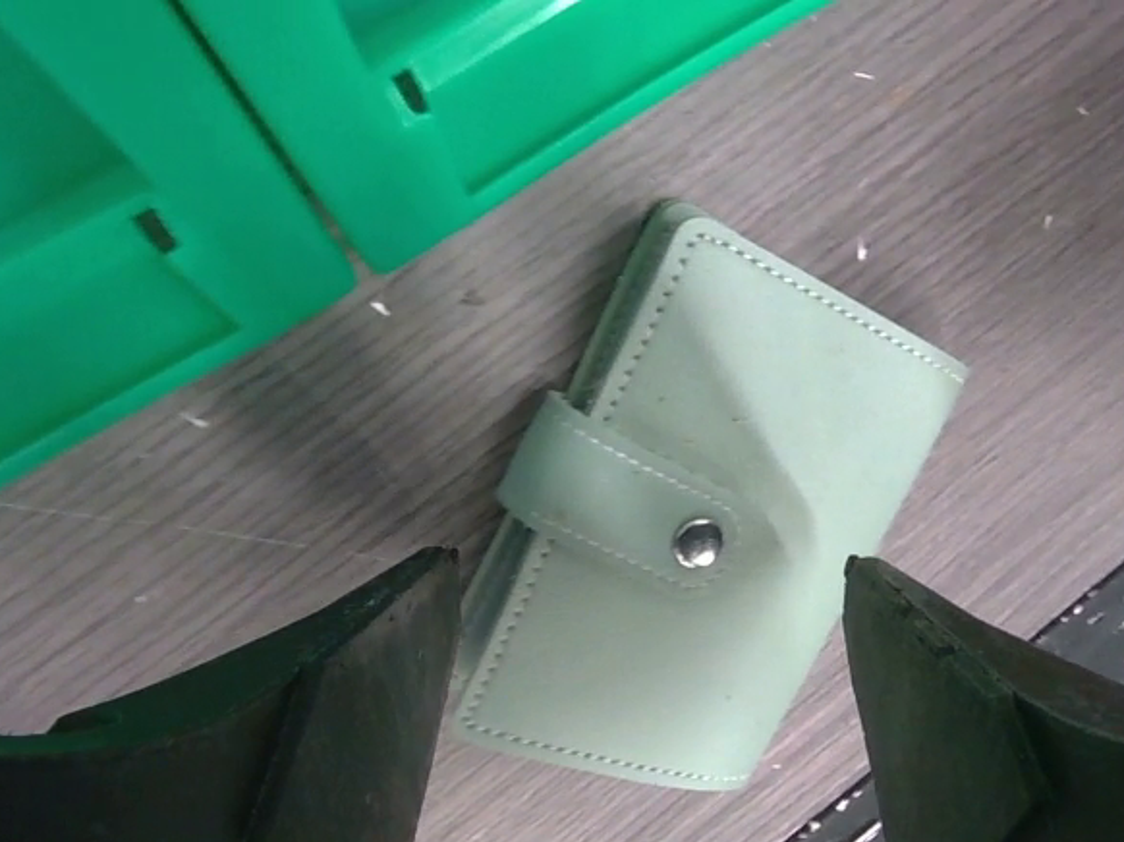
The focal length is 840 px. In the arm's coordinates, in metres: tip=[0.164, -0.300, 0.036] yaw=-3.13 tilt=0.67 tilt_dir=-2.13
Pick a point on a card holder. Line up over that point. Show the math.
Card holder: at (721, 512)
Spot straight below the gripper: (642, 563)
Gap right in the image ≈ 0.015 m
Gap up in the image ≈ 0.008 m
Image right, in the arm's axes = (cos(yaw), sin(yaw)) = (cos(-3.13), sin(-3.13)) = (-1.000, -0.012)
Image up, in the arm's axes = (-sin(yaw), cos(yaw)) = (0.012, -1.000)
Move = gap right × image right + gap up × image up = 0.015 × (-1.000, -0.012) + 0.008 × (0.012, -1.000) = (-0.015, -0.008) m
New position = tip + move = (0.164, -0.300) + (-0.015, -0.008) = (0.149, -0.308) m
Length of the move = √((-0.015)² + (-0.008)²) = 0.017 m
Lined up to begin with (within 0.02 m)? 0.017 < 0.02, so yes
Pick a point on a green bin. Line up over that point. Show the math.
Green bin: at (288, 174)
Spot straight below the gripper: (642, 563)
Gap right in the image ≈ -0.051 m
Gap up in the image ≈ 0.066 m
Image right, in the arm's axes = (cos(yaw), sin(yaw)) = (cos(-3.13), sin(-3.13)) = (-1.000, -0.012)
Image up, in the arm's axes = (-sin(yaw), cos(yaw)) = (0.012, -1.000)
Move = gap right × image right + gap up × image up = -0.051 × (-1.000, -0.012) + 0.066 × (0.012, -1.000) = (0.052, -0.065) m
New position = tip + move = (0.164, -0.300) + (0.052, -0.065) = (0.216, -0.365) m
Length of the move = √(0.052² + (-0.065)²) = 0.083 m
Lined up to begin with (within 0.02 m)? 0.083 ≥ 0.02, so no
